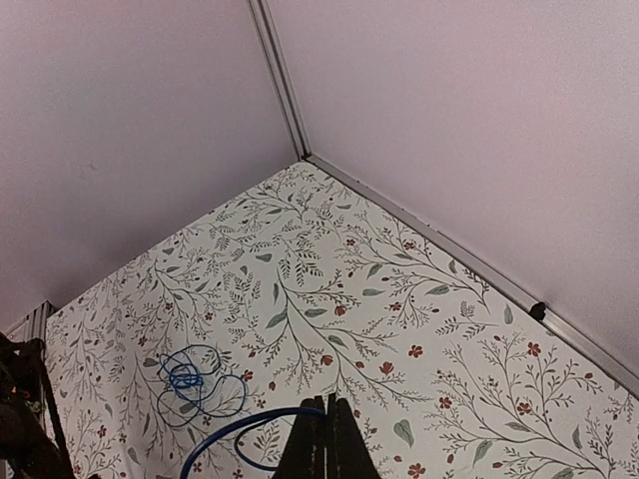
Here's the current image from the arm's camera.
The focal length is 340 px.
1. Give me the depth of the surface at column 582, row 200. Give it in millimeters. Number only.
269
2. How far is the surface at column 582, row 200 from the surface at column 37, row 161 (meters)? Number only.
0.853
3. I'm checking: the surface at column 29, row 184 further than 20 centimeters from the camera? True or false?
true
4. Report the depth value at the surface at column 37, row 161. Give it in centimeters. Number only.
49.4
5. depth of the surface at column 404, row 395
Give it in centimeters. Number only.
34.2
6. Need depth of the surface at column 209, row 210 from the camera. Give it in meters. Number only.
0.768
